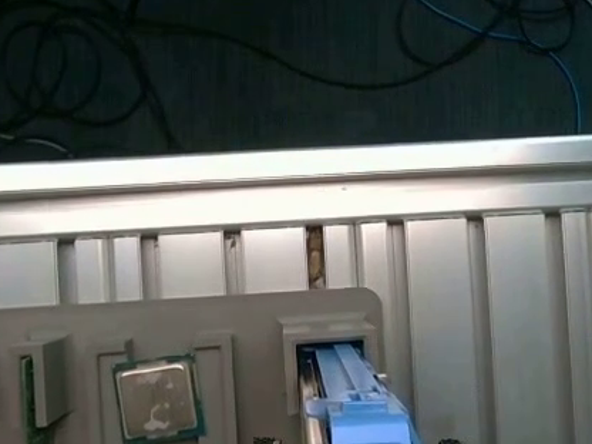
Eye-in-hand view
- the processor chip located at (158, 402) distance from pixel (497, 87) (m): 1.064
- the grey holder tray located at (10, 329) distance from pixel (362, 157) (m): 0.184
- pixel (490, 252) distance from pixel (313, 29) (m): 0.951
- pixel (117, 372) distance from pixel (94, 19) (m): 1.046
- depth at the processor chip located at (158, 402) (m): 0.248
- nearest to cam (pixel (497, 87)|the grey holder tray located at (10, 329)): grey holder tray located at (10, 329)
